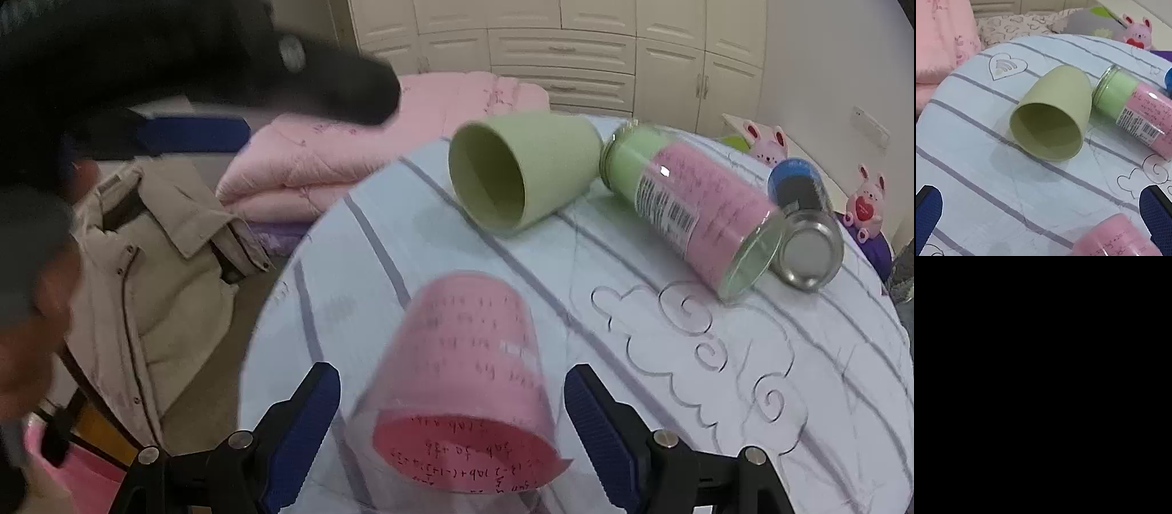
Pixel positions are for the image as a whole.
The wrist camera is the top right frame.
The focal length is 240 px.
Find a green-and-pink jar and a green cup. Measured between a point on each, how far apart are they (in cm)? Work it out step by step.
Green-and-pink jar: pixel (1141, 112), depth ≈ 26.3 cm
Green cup: pixel (1050, 114), depth ≈ 29.0 cm
Difference in the image plane ≈ 10.6 cm
Depth difference = 29.0 - 26.3 = 2.7 cm
Straight-line distance = √(difference in the image plane² + depth difference²) = √(10.6² + 2.7²) = 10.9 cm
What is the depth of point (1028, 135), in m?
0.267
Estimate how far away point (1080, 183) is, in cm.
24.5
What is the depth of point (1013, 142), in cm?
27.2
